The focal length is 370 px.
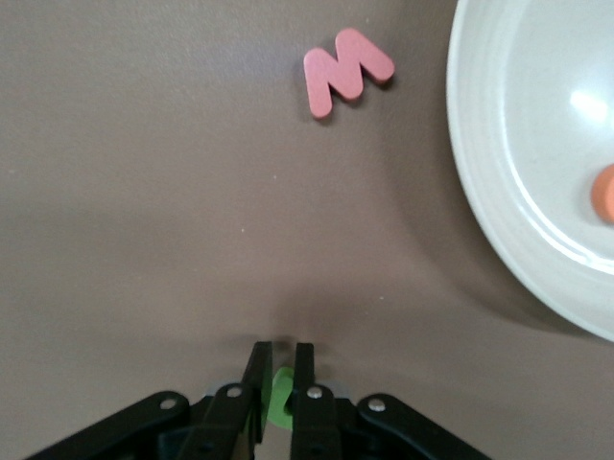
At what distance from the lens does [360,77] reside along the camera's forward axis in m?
0.142

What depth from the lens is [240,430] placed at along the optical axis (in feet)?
0.323

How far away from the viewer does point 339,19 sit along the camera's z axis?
14.5 centimetres

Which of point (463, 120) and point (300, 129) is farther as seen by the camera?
point (300, 129)

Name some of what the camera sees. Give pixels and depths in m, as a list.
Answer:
- green letter (281,399): 0.164 m

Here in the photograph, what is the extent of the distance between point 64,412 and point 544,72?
0.838 feet

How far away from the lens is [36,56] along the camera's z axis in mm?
152

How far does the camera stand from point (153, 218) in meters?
0.160

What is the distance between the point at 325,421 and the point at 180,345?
9.1cm

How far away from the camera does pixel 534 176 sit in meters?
0.145

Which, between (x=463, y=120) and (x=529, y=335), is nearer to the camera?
(x=463, y=120)

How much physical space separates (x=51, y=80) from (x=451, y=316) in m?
0.197

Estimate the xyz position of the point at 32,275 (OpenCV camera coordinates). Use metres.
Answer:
(-0.125, 0.020, 0.166)

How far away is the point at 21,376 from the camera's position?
0.173 meters

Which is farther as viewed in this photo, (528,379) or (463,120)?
(528,379)

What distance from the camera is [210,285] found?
0.163m

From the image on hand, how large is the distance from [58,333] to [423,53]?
0.659ft

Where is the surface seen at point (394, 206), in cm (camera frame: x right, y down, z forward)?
(3.5, -1.0, 15.5)
